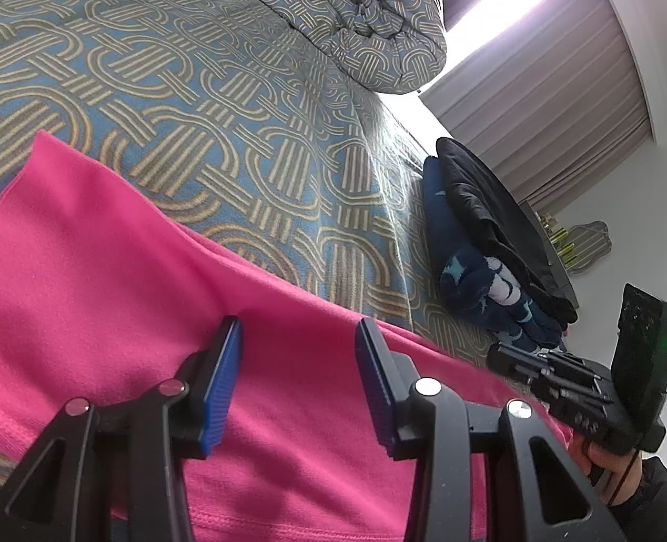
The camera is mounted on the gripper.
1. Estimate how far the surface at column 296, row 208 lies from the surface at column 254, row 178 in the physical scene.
30 millimetres
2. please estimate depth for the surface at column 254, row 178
172 millimetres
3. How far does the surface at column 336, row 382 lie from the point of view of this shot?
132 millimetres
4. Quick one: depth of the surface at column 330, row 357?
131 millimetres
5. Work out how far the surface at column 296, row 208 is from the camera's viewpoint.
186 millimetres
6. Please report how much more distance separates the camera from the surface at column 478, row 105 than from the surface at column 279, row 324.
1645 millimetres
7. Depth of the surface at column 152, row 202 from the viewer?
114 millimetres
